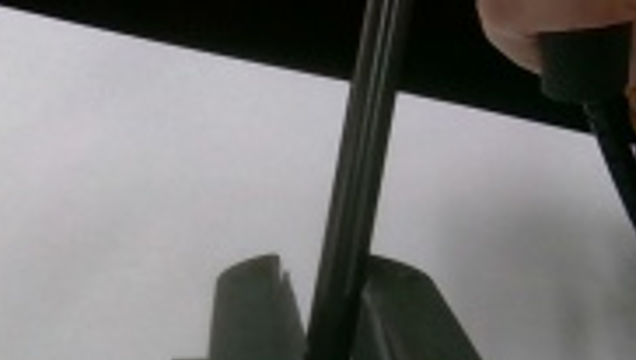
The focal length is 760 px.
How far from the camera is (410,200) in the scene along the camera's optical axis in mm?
389

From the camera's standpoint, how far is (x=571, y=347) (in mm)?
303

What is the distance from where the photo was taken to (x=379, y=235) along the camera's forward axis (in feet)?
1.164

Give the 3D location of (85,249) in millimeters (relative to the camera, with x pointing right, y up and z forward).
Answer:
(-98, -29, 310)

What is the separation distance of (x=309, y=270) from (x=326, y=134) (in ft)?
0.463

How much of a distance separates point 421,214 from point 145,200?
0.440ft

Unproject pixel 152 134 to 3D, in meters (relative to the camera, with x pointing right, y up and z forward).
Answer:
(-0.092, 0.024, 0.415)

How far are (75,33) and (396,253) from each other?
0.315 metres

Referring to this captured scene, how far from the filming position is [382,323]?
0.088 meters

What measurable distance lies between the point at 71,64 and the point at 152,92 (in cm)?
6.5

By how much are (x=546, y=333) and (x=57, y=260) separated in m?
0.200

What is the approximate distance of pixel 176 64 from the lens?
51.4cm

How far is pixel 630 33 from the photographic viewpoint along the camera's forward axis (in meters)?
0.232

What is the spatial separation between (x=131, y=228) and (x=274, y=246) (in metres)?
0.064

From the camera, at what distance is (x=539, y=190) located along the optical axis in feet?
1.389

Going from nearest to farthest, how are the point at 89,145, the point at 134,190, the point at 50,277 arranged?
the point at 50,277 < the point at 134,190 < the point at 89,145

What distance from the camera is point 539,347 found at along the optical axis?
300 mm

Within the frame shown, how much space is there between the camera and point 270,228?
0.350m

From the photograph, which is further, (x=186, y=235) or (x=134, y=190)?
(x=134, y=190)

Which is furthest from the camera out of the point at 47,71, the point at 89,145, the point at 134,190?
the point at 47,71

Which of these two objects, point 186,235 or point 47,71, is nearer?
point 186,235

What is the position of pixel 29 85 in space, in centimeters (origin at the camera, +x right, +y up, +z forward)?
(-17.3, 5.6, 44.9)
